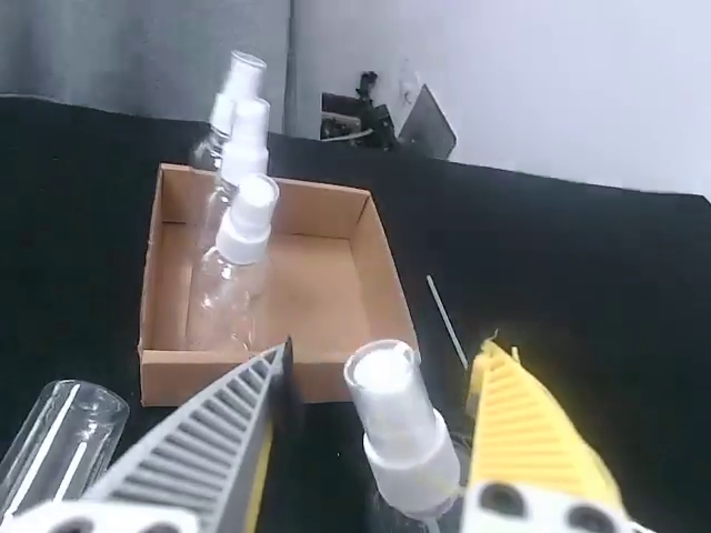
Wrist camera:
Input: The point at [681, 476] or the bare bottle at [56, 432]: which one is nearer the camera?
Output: The bare bottle at [56, 432]
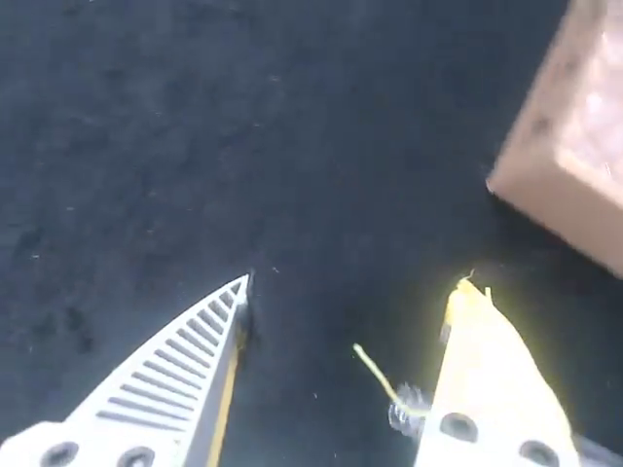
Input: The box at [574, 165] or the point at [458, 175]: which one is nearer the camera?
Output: The box at [574, 165]
